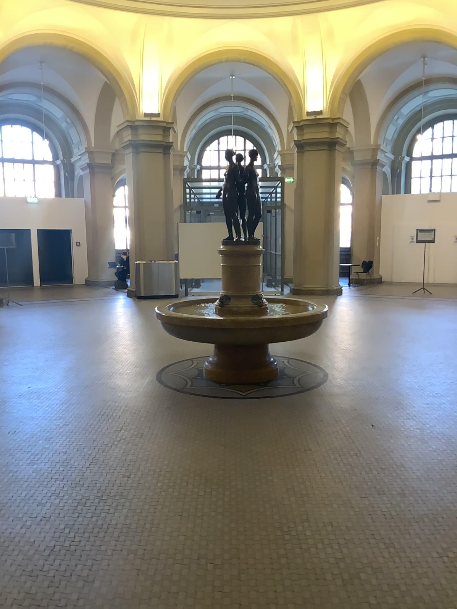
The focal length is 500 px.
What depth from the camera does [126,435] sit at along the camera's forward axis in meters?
3.99

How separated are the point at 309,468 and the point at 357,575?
1.08m

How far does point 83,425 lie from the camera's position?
420cm

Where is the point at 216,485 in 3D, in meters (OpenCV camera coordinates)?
(-0.07, 1.18, 3.18)

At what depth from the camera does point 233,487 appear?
10.3 ft

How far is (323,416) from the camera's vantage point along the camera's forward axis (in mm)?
4387

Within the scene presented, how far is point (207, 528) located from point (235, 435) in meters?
1.31

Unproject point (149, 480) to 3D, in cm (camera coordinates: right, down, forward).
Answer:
(-50, 118, 325)

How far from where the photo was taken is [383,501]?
2.97m

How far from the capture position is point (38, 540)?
2611 millimetres

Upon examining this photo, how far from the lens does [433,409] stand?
447cm

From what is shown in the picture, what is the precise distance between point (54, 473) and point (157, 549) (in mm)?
1150

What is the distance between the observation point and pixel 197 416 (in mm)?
4422

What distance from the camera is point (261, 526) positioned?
2729 mm

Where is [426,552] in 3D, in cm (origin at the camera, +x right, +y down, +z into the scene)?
(98, 126, 250)
